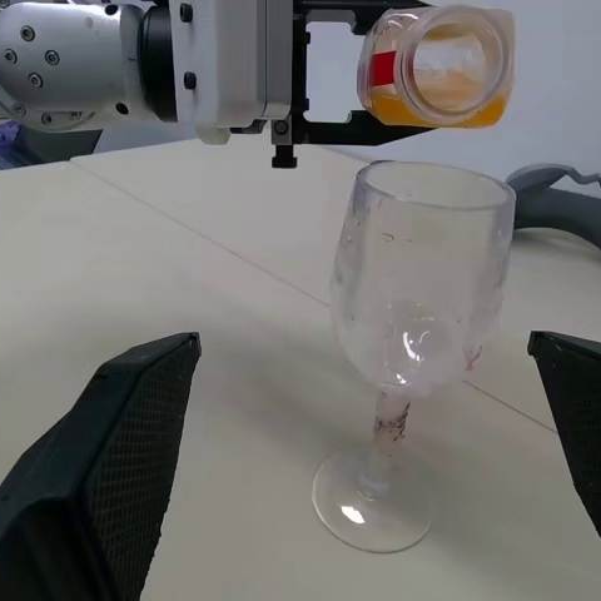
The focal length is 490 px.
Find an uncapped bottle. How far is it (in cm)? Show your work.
Pixel: (433, 70)
Edge pixels: (360, 64), (514, 68)
Size in the image = √((514 - 360)² + (68 - 64)²) = 154 px
Actual size ≈ 5.8 cm
Depth = focal length · actual size / size in the image = 490 · 5.8 / 154 = 18.5 cm
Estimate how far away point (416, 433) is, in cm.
30.0
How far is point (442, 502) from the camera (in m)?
0.259
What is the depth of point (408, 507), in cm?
25.4
